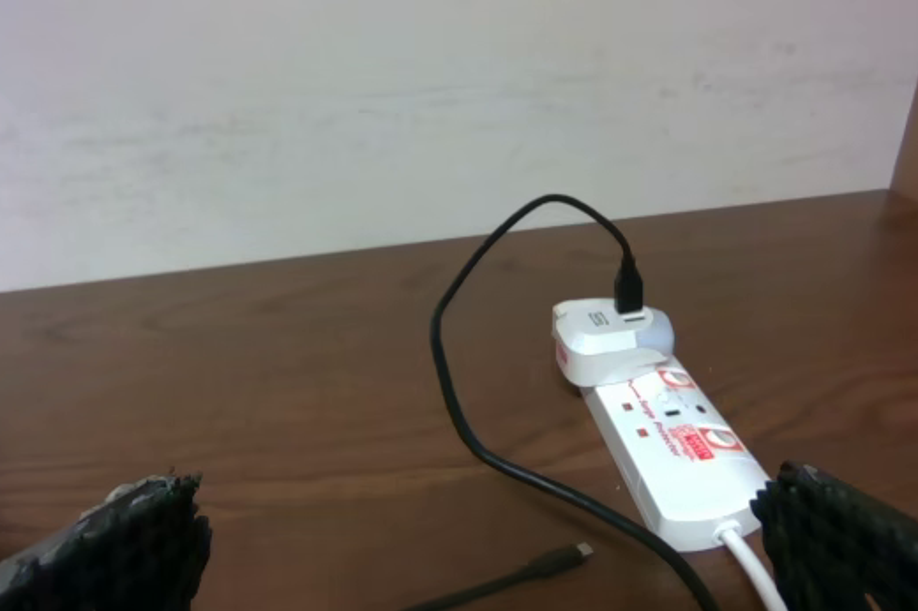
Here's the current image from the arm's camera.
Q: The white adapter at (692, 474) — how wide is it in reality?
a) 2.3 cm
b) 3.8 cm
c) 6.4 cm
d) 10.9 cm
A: c
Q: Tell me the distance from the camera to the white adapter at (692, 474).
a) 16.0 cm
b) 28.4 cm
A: b
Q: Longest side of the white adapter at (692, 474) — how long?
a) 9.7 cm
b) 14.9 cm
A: b
